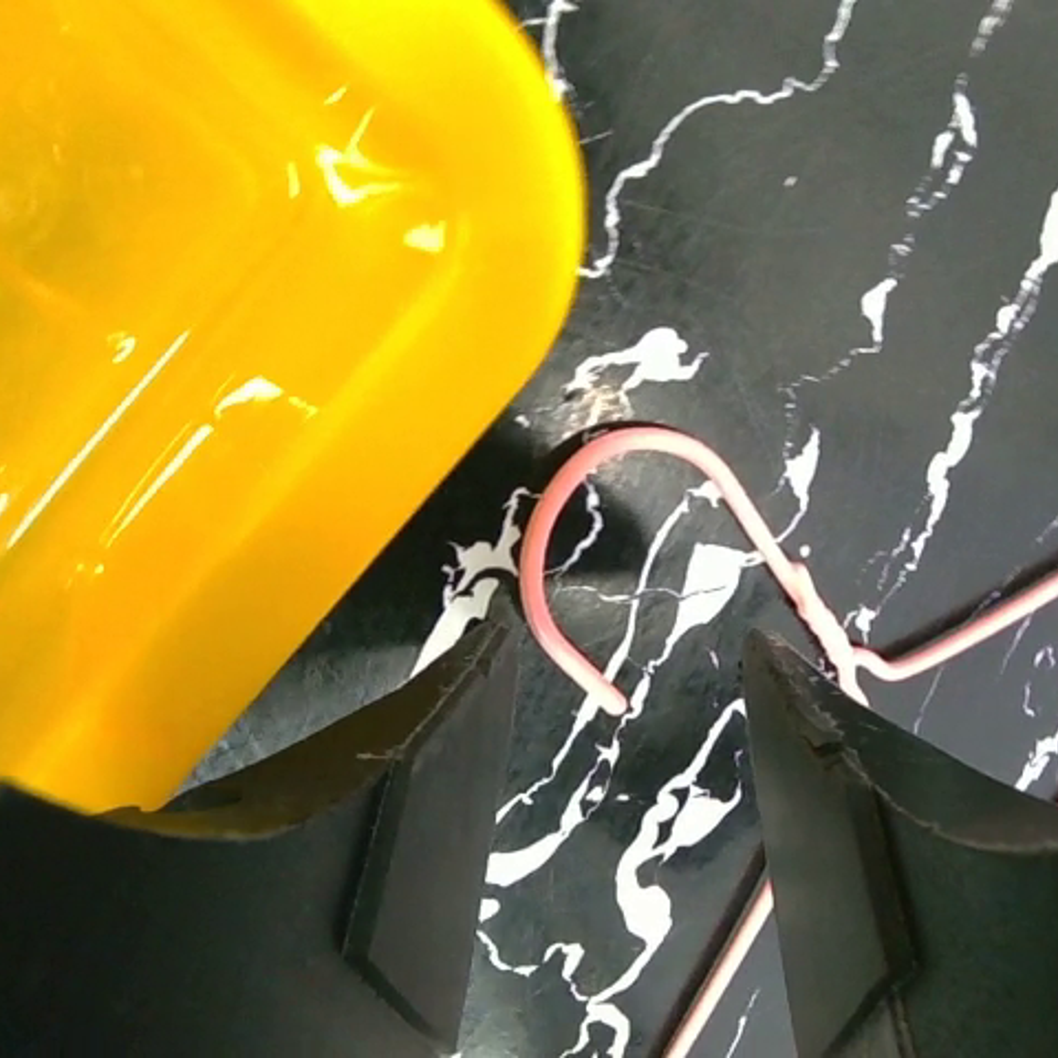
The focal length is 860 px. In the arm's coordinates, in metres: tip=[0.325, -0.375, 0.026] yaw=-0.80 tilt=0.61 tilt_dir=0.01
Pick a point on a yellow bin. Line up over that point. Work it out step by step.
Yellow bin: at (252, 243)
Spot straight below the gripper: (588, 607)
Offset right in the image ≈ -0.048 m
Offset up in the image ≈ 0.066 m
Image right, in the arm's axes = (cos(yaw), sin(yaw)) = (cos(-0.80), sin(-0.80)) = (0.697, -0.717)
Image up, in the arm's axes = (-sin(yaw), cos(yaw)) = (0.717, 0.697)
Move = offset right · image right + offset up · image up = -0.048 · (0.697, -0.717) + 0.066 · (0.717, 0.697) = (0.014, 0.080) m
Target = tip + move = (0.325, -0.375) + (0.014, 0.080) = (0.339, -0.295) m
Distance to move = √(0.014² + 0.080²) = 0.081 m
Lined up before the move (within 0.02 m)? 0.081 ≥ 0.02, so no
